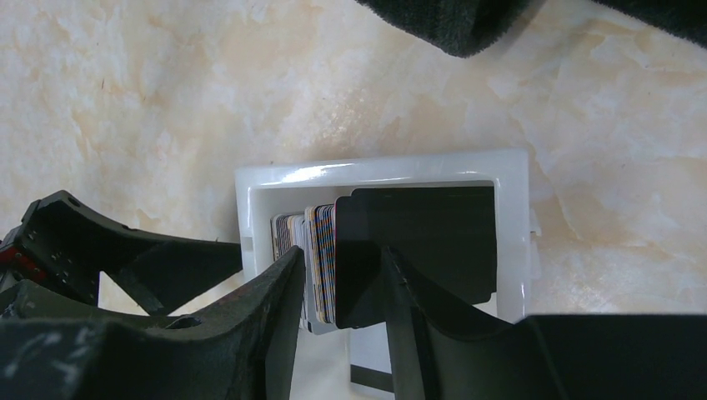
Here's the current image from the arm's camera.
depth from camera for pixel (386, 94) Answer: 21.0 cm
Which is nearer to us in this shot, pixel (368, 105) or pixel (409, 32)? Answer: pixel (409, 32)
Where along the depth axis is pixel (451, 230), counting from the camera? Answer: 14.2 cm
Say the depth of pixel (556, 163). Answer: 17.8 cm
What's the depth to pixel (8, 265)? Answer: 15.4 cm
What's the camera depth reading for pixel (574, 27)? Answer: 16.8 cm
